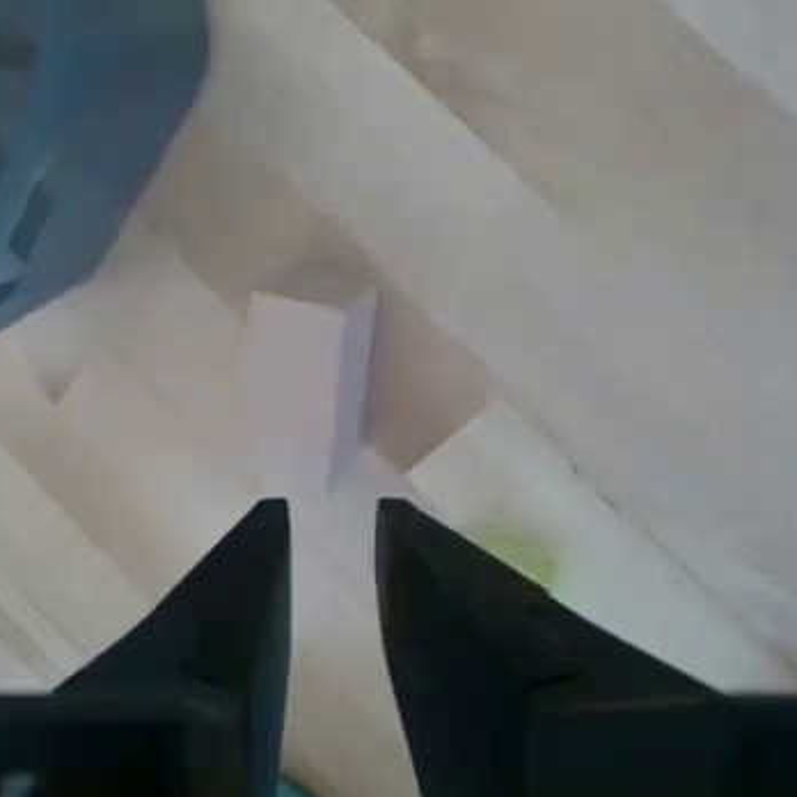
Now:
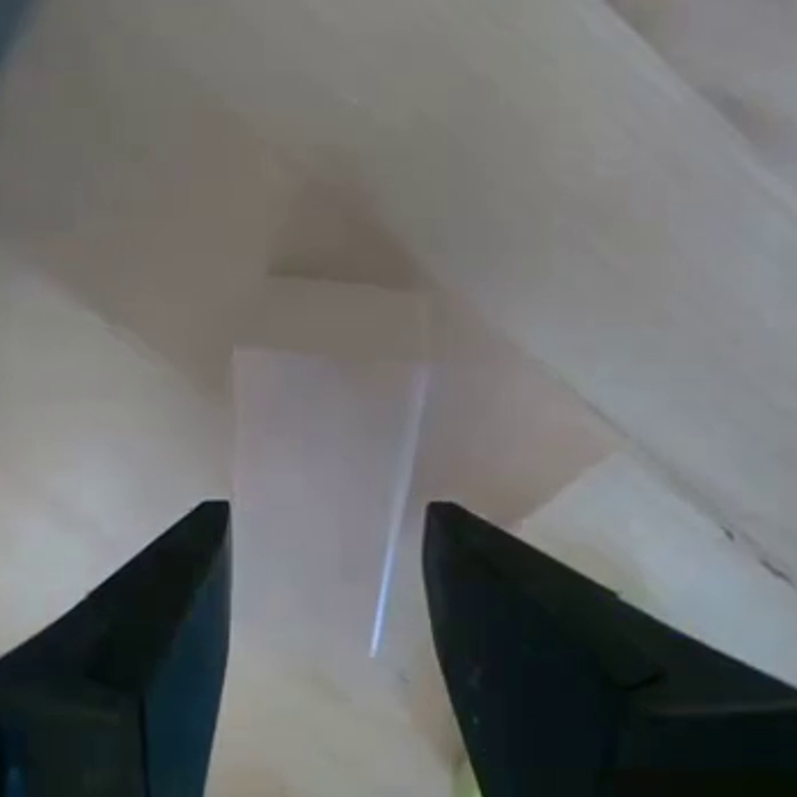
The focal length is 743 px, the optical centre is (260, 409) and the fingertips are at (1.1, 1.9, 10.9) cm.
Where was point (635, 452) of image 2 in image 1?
[509, 398]
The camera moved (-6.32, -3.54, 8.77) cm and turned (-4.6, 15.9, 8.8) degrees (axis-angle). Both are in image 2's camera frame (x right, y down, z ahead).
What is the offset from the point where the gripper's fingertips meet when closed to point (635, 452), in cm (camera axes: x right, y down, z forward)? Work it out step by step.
Same point in image 1: (509, 398)
Lens distortion: small
Without the rotation = (509, 398) rotated by (4.6, -15.9, -8.8) degrees = (287, 319)
Disparity in x = 287 - 635 = -348 px
Pixels from centre = 287 - 260 = 27 px
Depth = (focal length × move right - pixels from centre × move ahead) / disparity = (743 × (-6.32) - 27 × 8.77) / (-348) = (-4695.76 - 236.79) / (-348) = -4932.55 / (-348) = 14.2 cm
Right of the camera = (x - centre x) × depth / focal length = (635 - 260) × 14.2 / 743 = 7.2 cm
Down from the camera = (y - centre y) × depth / focal length = (452 - 409) × 14.2 / 743 = 0.8 cm
Offset = (right, down, depth) - fingertips = (7.2, 0.8, 14.2) - (1.1, 1.9, 10.9) = (6.1, -1.1, 3.3) cm
Between the fingers? no
